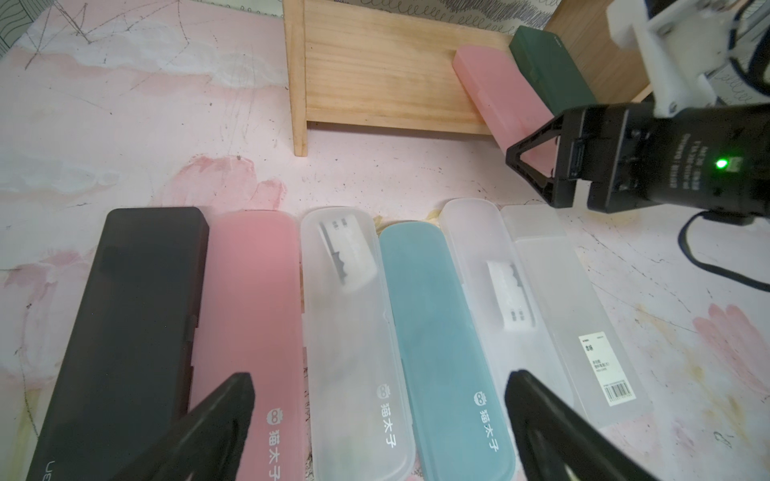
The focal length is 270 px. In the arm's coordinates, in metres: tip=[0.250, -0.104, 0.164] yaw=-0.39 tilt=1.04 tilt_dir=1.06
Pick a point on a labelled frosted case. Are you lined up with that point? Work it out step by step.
Labelled frosted case: pixel (362, 436)
Spot straight below the gripper: (346, 401)
Offset right in the image ≈ 0.014 m
Offset up in the image ≈ -0.020 m
Image right, in the arm's axes = (cos(yaw), sin(yaw)) = (cos(-0.39), sin(-0.39)) = (0.925, -0.380)
Image up, in the arm's axes = (-sin(yaw), cos(yaw)) = (0.380, 0.925)
Move = offset right × image right + offset up × image up = 0.014 × (0.925, -0.380) + (-0.020) × (0.380, 0.925) = (0.005, -0.024) m
Target = tip + move = (0.250, -0.104) + (0.005, -0.024) = (0.255, -0.128) m
Distance to move = √(0.005² + (-0.024)²) = 0.025 m
Lined up (within 0.02 m)? 0.025 ≥ 0.02, so no
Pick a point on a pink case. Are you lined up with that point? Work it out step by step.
Pink case: pixel (250, 326)
Spot straight below the gripper: (346, 401)
Offset right in the image ≈ -0.079 m
Offset up in the image ≈ 0.048 m
Image right, in the arm's axes = (cos(yaw), sin(yaw)) = (cos(-0.39), sin(-0.39)) = (0.925, -0.380)
Image up, in the arm's axes = (-sin(yaw), cos(yaw)) = (0.380, 0.925)
Move = offset right × image right + offset up × image up = -0.079 × (0.925, -0.380) + 0.048 × (0.380, 0.925) = (-0.055, 0.074) m
Target = tip + move = (0.250, -0.104) + (-0.055, 0.074) = (0.195, -0.030) m
Distance to move = √((-0.055)² + 0.074²) = 0.092 m
Lined up (within 0.02 m)? 0.092 ≥ 0.02, so no
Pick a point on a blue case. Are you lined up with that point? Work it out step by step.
Blue case: pixel (458, 418)
Spot straight below the gripper: (346, 401)
Offset right in the image ≈ 0.091 m
Offset up in the image ≈ -0.010 m
Image right, in the arm's axes = (cos(yaw), sin(yaw)) = (cos(-0.39), sin(-0.39)) = (0.925, -0.380)
Image up, in the arm's axes = (-sin(yaw), cos(yaw)) = (0.380, 0.925)
Move = offset right × image right + offset up × image up = 0.091 × (0.925, -0.380) + (-0.010) × (0.380, 0.925) = (0.080, -0.044) m
Target = tip + move = (0.250, -0.104) + (0.080, -0.044) = (0.330, -0.148) m
Distance to move = √(0.080² + (-0.044)²) = 0.091 m
Lined up (within 0.02 m)? 0.091 ≥ 0.02, so no
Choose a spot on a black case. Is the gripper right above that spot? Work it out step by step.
Black case: pixel (121, 391)
Spot straight below the gripper: (346, 401)
Offset right in the image ≈ -0.148 m
Offset up in the image ≈ 0.004 m
Image right, in the arm's axes = (cos(yaw), sin(yaw)) = (cos(-0.39), sin(-0.39)) = (0.925, -0.380)
Image up, in the arm's axes = (-sin(yaw), cos(yaw)) = (0.380, 0.925)
Move = offset right × image right + offset up × image up = -0.148 × (0.925, -0.380) + 0.004 × (0.380, 0.925) = (-0.135, 0.060) m
Target = tip + move = (0.250, -0.104) + (-0.135, 0.060) = (0.115, -0.044) m
Distance to move = √((-0.135)² + 0.060²) = 0.148 m
Lined up (within 0.02 m)? 0.148 ≥ 0.02, so no
